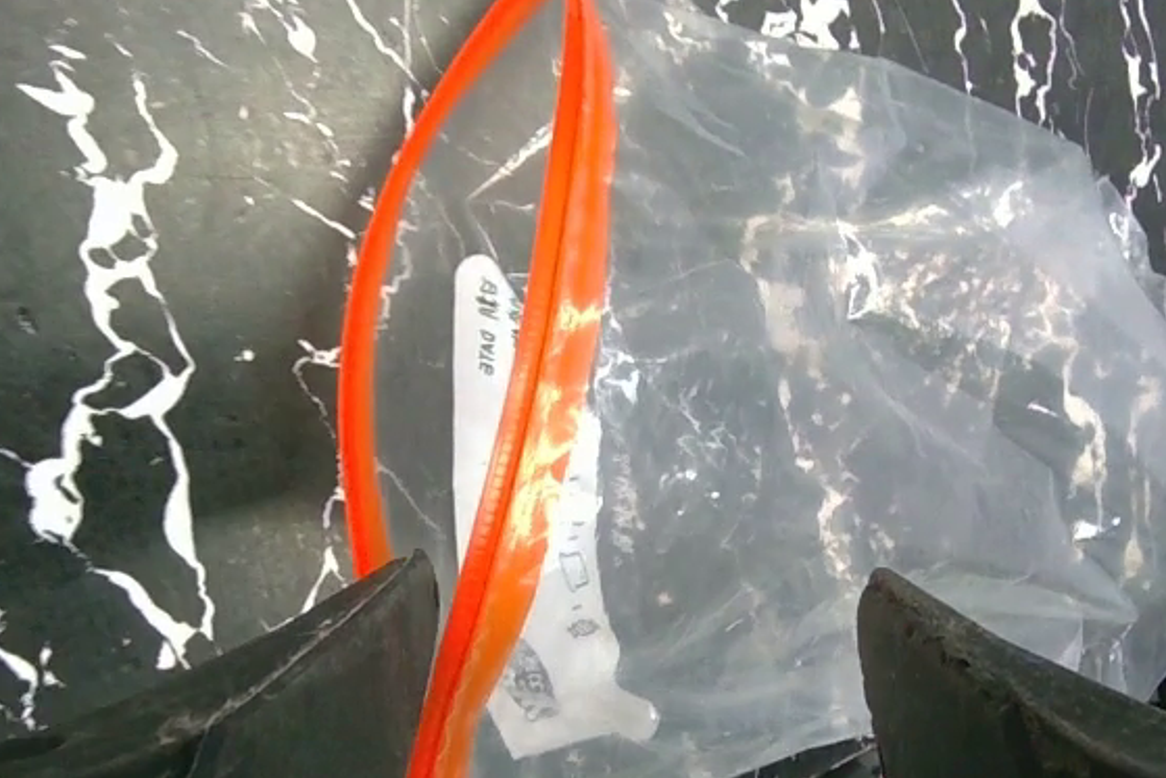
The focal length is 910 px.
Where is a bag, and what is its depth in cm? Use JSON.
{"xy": [758, 295], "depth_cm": 30.5}
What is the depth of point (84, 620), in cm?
22.9
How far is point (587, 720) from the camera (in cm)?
29.9
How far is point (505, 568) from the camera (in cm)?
14.2
